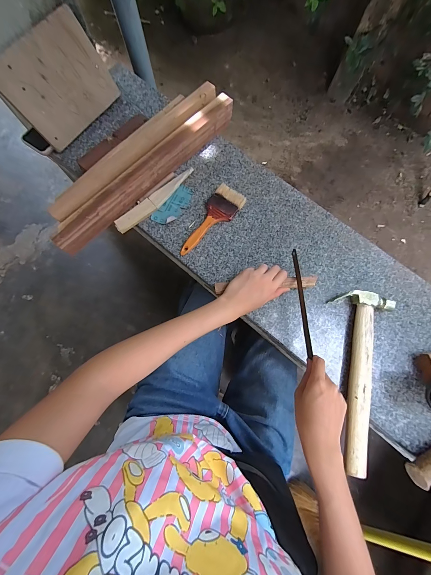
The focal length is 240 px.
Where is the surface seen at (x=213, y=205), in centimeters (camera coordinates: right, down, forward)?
(-0.4, -17.7, 52.8)

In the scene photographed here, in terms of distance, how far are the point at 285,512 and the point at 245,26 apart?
110.04 inches

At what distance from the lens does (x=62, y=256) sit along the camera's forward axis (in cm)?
111.0

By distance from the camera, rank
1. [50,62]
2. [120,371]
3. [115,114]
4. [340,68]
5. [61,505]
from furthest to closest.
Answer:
[340,68], [115,114], [50,62], [120,371], [61,505]

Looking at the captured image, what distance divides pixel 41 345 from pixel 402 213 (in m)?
2.264

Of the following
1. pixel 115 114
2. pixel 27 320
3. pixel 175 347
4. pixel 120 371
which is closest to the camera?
pixel 120 371

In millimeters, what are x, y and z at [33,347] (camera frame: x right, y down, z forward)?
(-797, 264, 1070)

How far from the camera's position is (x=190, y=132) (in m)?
0.519

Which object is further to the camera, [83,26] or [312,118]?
[312,118]

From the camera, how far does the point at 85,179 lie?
19.49 inches

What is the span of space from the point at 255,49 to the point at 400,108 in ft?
3.801

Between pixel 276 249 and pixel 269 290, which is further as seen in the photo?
pixel 276 249

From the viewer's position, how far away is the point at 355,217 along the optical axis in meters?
1.629

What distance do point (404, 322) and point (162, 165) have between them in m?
0.594

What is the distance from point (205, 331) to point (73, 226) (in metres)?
0.327

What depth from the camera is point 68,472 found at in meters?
0.228

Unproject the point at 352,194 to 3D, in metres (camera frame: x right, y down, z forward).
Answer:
(0.931, -0.636, 1.660)

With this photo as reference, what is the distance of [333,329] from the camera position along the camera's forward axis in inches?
19.02

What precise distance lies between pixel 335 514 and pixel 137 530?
258mm

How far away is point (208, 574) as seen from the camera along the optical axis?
0.203 meters

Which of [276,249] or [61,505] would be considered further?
[276,249]

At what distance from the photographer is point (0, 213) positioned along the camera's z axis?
3.926 ft

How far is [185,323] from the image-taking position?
39.7 centimetres
